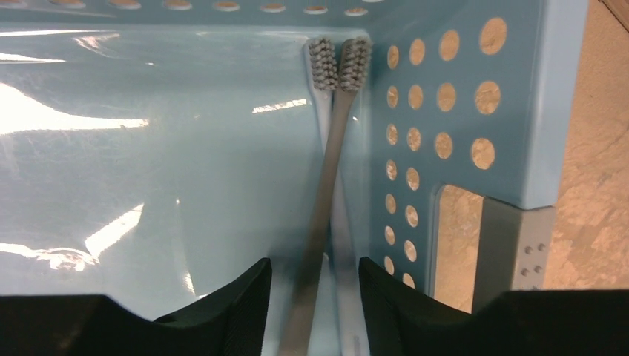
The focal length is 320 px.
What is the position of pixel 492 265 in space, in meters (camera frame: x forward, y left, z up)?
(0.089, -0.048, -0.023)

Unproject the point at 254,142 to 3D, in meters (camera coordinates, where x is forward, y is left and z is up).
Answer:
(0.136, 0.028, 0.017)

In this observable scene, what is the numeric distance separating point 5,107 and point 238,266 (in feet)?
0.340

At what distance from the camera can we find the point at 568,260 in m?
0.209

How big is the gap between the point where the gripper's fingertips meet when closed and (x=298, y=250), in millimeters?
11

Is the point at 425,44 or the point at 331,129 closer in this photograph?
the point at 425,44

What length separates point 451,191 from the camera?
0.562 ft

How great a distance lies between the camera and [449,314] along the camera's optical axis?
7.5 cm

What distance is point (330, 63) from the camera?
131 mm

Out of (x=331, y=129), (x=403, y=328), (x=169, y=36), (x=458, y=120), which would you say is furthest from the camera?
(x=331, y=129)

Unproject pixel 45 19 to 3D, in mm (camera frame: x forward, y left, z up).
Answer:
(107, 92, 55)

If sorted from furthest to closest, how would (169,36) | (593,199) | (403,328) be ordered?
1. (593,199)
2. (169,36)
3. (403,328)

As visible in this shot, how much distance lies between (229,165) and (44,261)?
0.268ft

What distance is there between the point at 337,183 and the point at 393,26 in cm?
6.8

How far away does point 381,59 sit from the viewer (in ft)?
0.434

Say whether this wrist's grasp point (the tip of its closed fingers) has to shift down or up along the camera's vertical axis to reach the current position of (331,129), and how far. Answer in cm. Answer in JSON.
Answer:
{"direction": "up", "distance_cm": 5.9}

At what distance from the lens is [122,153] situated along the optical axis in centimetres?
12.4

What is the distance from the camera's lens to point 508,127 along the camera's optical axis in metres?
0.080

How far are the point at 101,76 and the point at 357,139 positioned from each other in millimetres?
103

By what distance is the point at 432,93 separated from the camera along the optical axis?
0.106 metres

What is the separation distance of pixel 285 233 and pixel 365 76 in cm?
7.9

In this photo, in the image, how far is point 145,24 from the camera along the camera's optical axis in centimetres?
11.5

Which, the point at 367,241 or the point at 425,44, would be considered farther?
the point at 367,241

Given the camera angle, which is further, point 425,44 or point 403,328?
point 425,44

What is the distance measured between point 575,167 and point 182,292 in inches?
8.97

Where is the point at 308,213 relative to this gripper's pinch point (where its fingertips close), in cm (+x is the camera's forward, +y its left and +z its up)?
(0.4, 0.3, 2.1)

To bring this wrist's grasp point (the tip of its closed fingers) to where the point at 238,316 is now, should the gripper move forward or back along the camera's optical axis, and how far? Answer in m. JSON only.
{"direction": "back", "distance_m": 0.068}
